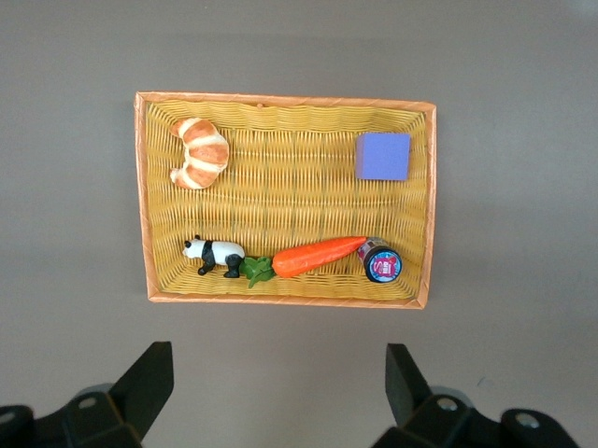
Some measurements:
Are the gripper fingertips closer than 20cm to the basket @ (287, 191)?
no
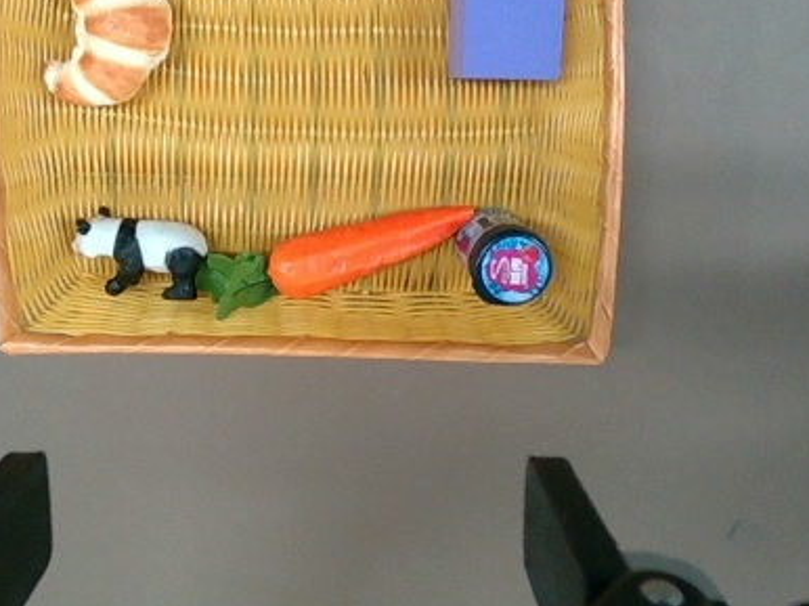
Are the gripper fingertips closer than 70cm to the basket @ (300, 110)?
yes
